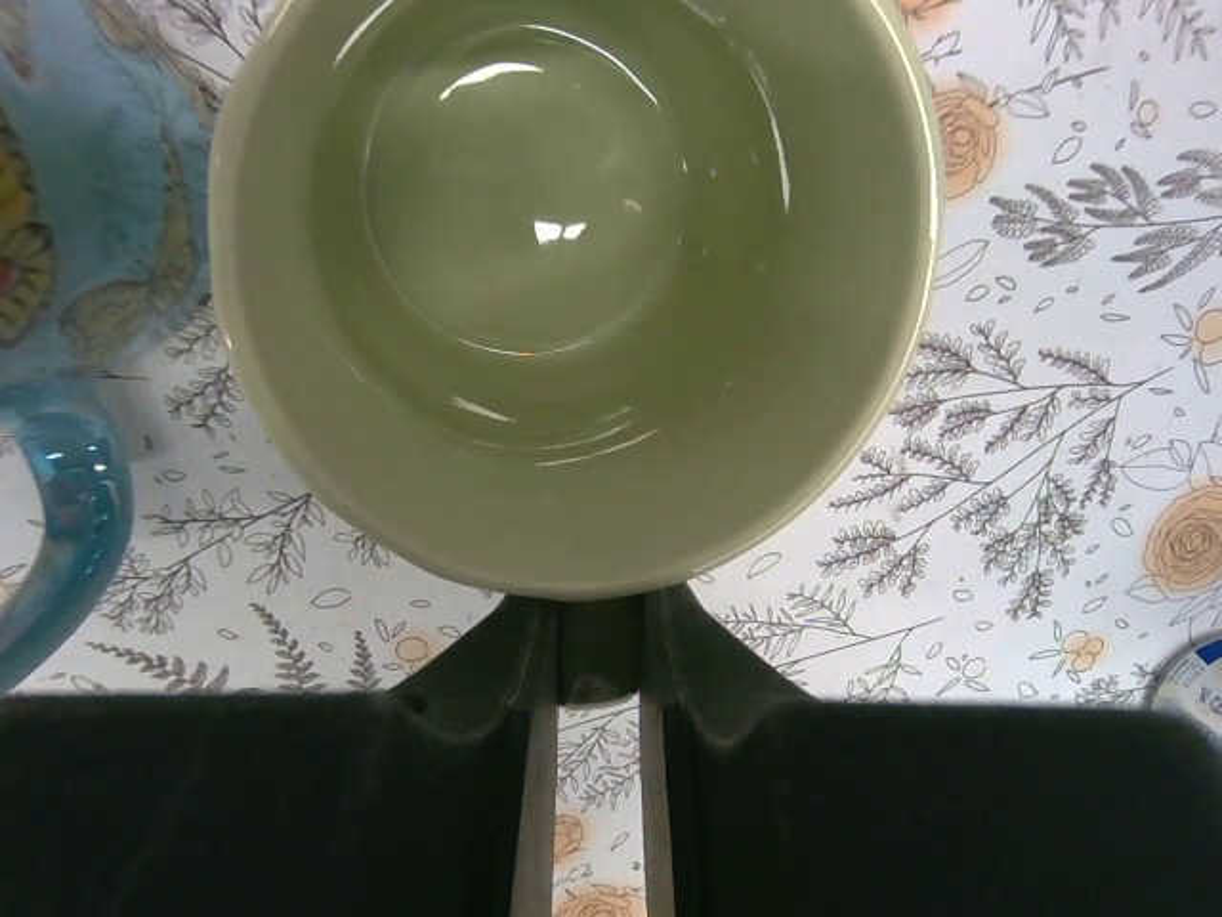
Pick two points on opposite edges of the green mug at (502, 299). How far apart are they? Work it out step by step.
Real size ≈ 8.5 cm
Edge pixels: (216, 299), (927, 299)
Size in pixels = 927 - 216 = 711 px
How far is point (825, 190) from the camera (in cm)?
11.1
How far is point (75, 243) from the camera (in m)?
0.104
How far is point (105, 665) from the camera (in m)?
0.200
